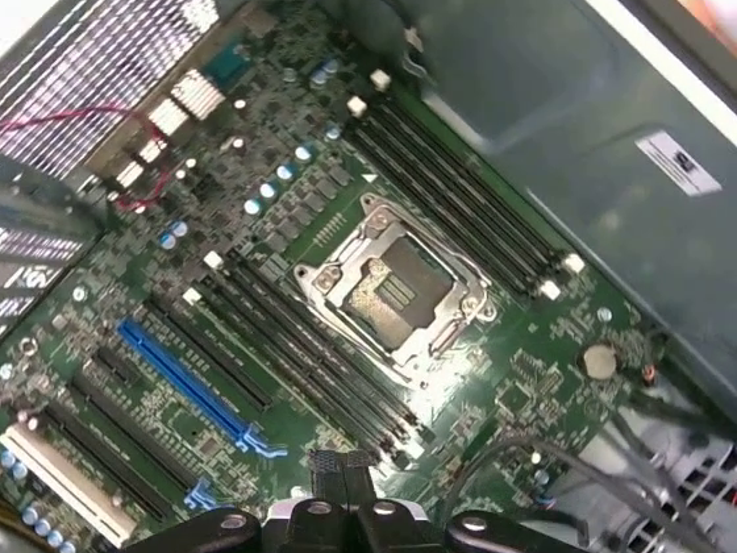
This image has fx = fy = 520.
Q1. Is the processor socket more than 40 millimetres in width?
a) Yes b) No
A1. a

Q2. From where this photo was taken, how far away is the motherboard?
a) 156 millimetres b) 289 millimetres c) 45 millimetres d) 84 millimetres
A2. b

